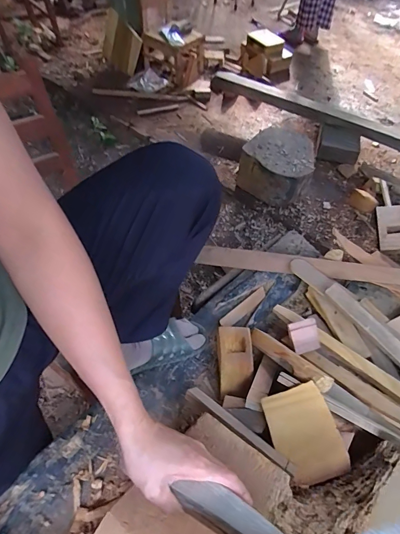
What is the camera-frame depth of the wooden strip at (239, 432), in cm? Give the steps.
Edge pixels: (186, 391), (293, 471)
True size across the view ≈ 22.6 cm
Size in pixels = √((293 - 186)² + (471 - 391)²) = 134 px
Focal length ≈ 340 px
Distance = focal length × true size / size in pixels = 340 × 22.6 / 134 = 57.3 cm
